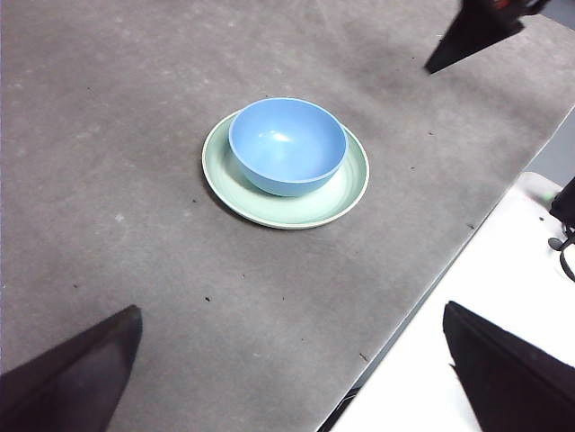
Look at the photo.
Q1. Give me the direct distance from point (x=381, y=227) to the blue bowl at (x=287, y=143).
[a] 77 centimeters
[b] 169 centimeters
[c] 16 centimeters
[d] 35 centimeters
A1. c

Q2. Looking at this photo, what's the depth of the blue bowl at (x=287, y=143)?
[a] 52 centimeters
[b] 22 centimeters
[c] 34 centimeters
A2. a

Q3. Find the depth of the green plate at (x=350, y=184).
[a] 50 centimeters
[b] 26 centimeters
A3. a

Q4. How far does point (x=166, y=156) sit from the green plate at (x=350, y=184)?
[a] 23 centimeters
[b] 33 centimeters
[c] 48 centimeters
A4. a

